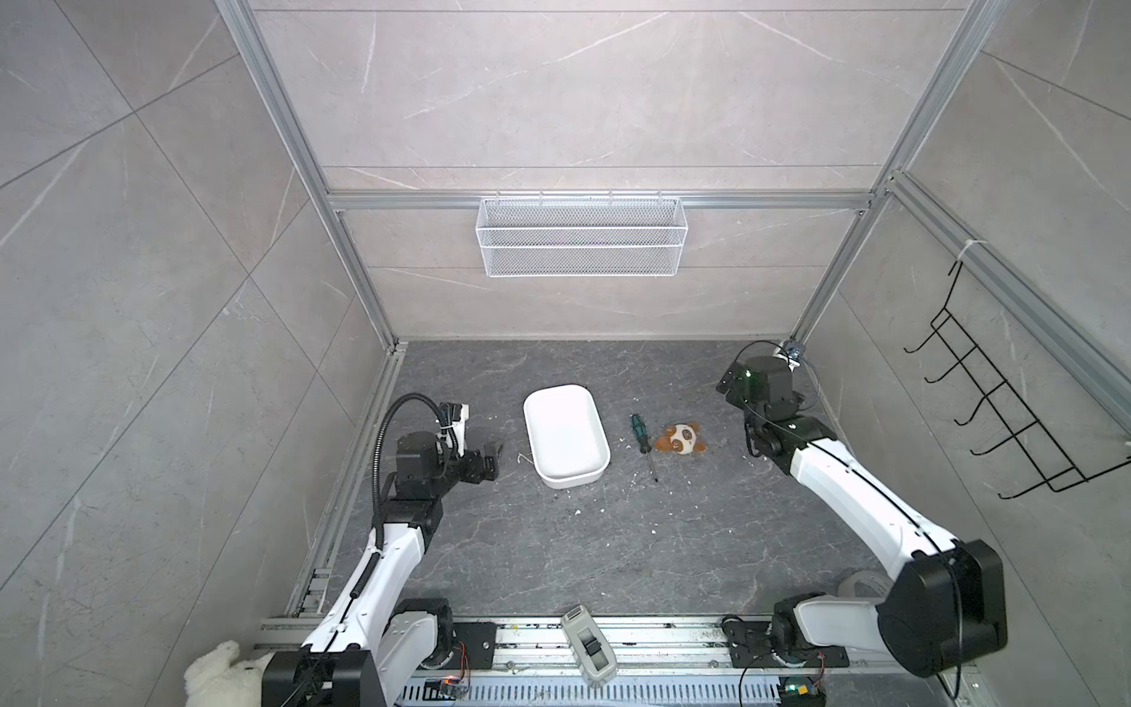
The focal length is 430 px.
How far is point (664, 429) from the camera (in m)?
1.022
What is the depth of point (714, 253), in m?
1.055
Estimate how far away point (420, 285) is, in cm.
112.3
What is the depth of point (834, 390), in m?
1.115
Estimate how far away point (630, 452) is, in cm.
99.8
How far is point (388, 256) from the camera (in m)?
1.055
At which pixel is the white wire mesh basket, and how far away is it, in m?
(513, 241), 0.900 m
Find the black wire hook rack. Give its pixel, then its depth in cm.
(948, 325), 77.8 cm
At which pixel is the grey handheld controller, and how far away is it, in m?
(588, 641), 0.718 m
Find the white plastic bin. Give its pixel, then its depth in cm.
(569, 443), 101.3 cm
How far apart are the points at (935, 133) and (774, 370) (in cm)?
64.2
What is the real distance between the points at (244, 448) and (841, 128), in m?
1.250
